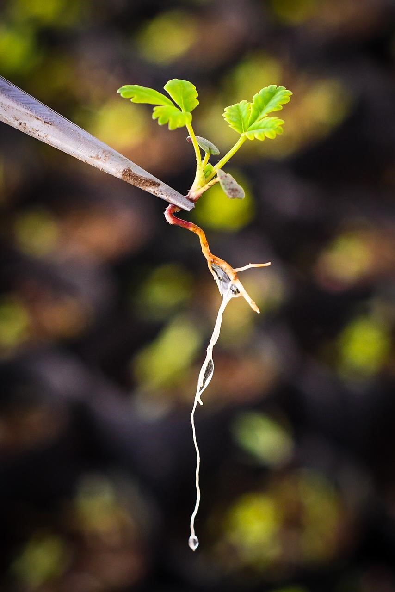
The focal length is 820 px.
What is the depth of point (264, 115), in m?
0.119
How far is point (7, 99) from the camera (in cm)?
10.4
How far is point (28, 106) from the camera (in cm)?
10.4
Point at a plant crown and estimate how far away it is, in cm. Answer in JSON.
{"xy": [232, 114], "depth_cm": 11.7}
